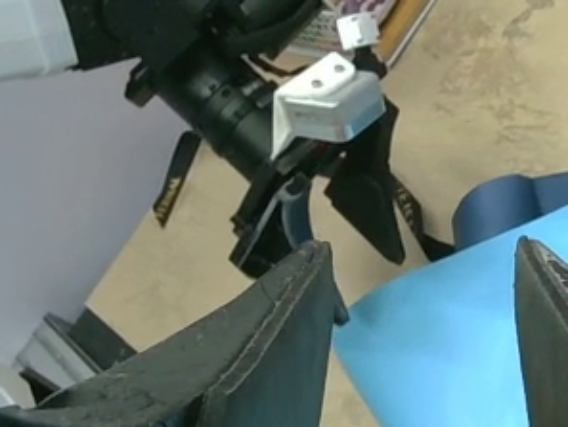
**farther from camera: the surface at (x=109, y=322) than the surface at (x=291, y=12)?**
Yes.

**What is the true 3D distance from the surface at (x=100, y=397) to the surface at (x=427, y=360) in mm?**
About 423 millimeters.

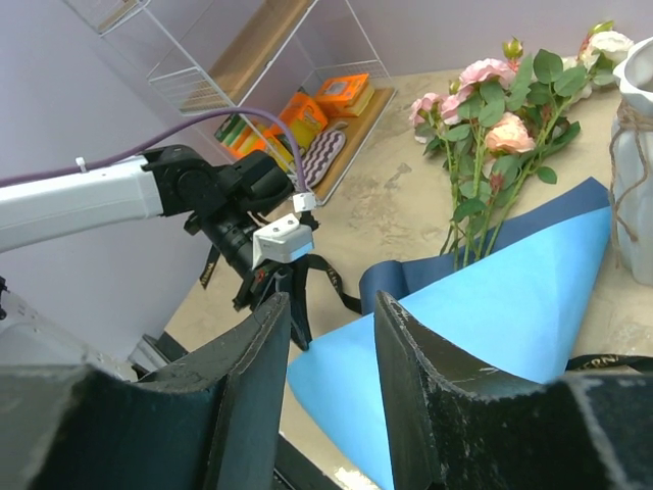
**farther from camera: the surface at (x=470, y=372) than the surface at (x=45, y=157)?**
No.

**What is the true 3D distance from the surface at (x=436, y=208) to the surface at (x=45, y=157) in mm?**
About 629 millimeters.

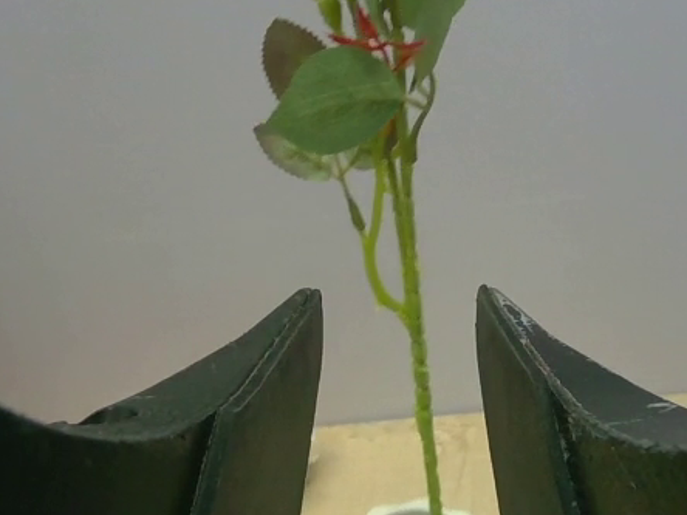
**farther from camera: the surface at (x=369, y=84) than the surface at (x=536, y=113)?**
No.

**What is the true 3D distance from the surface at (x=353, y=457) to the surface at (x=369, y=84) in mm?**
About 502 millimeters.

